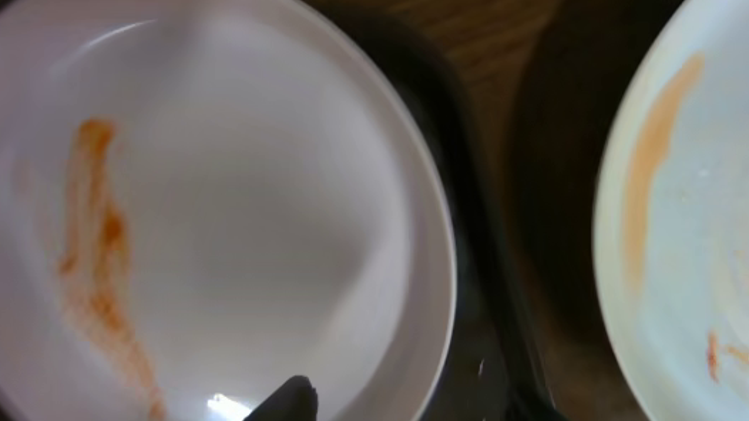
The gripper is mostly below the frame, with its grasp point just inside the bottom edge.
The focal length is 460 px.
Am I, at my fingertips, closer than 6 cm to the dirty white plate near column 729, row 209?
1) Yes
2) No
2
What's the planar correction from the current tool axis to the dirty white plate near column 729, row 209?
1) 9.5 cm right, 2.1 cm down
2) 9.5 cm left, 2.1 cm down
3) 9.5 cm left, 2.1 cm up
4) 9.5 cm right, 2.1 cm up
4
